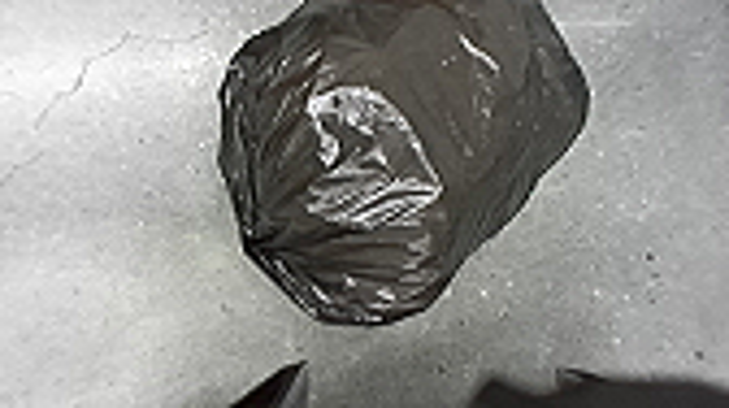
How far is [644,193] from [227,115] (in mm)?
725

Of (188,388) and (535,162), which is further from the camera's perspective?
(188,388)

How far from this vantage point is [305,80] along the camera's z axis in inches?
9.47

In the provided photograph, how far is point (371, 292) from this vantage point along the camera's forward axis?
0.926ft

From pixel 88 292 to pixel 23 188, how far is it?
4.43 inches

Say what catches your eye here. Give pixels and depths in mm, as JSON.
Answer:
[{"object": "trash bag", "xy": [375, 162], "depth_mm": 241}, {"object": "floor", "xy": [110, 219], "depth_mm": 388}]

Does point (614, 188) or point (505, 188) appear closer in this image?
point (505, 188)

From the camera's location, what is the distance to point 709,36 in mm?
777

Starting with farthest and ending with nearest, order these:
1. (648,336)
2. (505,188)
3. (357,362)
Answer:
1. (648,336)
2. (357,362)
3. (505,188)

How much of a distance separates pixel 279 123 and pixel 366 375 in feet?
1.175

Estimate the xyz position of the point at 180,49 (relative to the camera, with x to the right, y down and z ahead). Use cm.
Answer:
(-19.2, -16.1, 41.0)

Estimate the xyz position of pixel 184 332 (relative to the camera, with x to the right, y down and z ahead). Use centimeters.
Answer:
(-18.8, 13.4, 41.2)

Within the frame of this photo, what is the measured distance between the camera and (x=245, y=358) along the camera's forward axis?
43.3cm

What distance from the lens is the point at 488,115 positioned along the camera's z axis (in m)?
0.270

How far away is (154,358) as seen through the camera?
0.402m

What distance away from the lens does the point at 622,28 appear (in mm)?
687

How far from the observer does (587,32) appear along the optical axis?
2.139 ft

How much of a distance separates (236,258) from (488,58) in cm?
31.8
